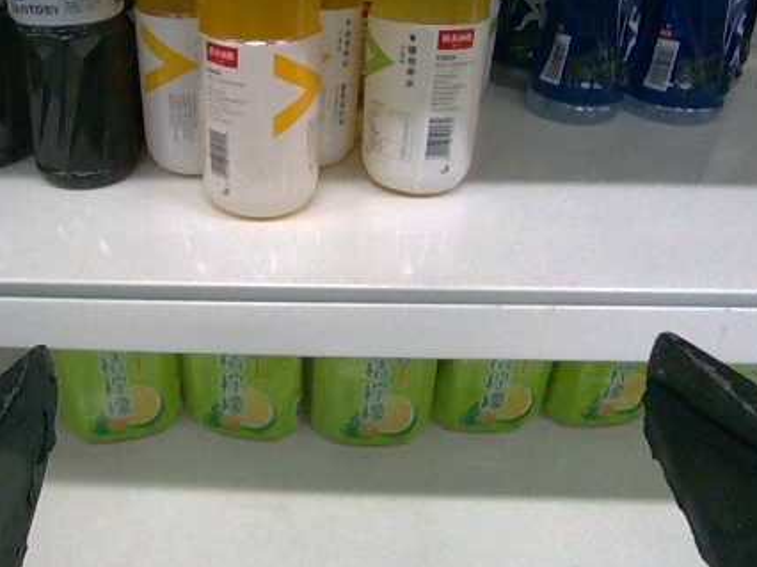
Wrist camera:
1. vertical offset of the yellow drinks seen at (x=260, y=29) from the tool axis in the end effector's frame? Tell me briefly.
It's 1.0 inches down in the gripper's frame.
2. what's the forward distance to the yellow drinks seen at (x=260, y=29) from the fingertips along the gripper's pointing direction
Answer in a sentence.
In the pointing direction, the distance still to close between the jaws and the yellow drinks seen at (x=260, y=29) is 10.2 inches.
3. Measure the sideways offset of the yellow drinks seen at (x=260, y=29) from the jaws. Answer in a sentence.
The lateral shift required before the jaws line up with the yellow drinks seen at (x=260, y=29) is 0.9 inches to the left.
